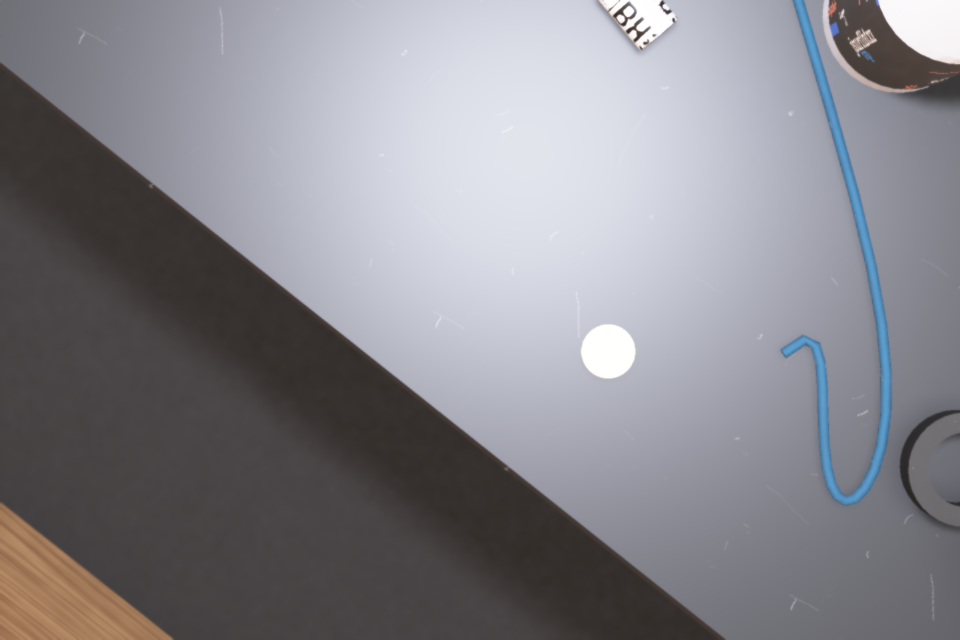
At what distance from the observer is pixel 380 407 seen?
1.64 meters

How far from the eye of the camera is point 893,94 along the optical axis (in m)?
0.93

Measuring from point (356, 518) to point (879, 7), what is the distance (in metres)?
0.92

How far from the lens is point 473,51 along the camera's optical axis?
0.92m

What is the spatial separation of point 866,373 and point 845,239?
59mm

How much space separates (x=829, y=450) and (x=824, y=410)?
1.8 centimetres

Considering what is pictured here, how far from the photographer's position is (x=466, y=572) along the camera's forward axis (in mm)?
1645

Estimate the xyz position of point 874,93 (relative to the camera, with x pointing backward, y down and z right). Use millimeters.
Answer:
(-925, -99, 172)

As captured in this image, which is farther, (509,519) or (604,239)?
(509,519)

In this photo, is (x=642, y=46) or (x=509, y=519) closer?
(x=642, y=46)

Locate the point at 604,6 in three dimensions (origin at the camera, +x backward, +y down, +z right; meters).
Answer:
(-0.913, -0.135, 0.054)

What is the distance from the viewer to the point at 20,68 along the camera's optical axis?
3.032 ft

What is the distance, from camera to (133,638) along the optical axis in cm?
156.6

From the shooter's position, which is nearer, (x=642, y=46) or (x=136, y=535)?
(x=642, y=46)

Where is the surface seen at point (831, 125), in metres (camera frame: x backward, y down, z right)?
(-0.921, -0.084, 0.153)

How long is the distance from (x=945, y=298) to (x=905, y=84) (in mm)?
100

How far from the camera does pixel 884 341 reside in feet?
3.02

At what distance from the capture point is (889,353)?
92.3cm

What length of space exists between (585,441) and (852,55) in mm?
201

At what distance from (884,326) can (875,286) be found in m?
0.02

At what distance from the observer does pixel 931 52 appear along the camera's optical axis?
2.598ft
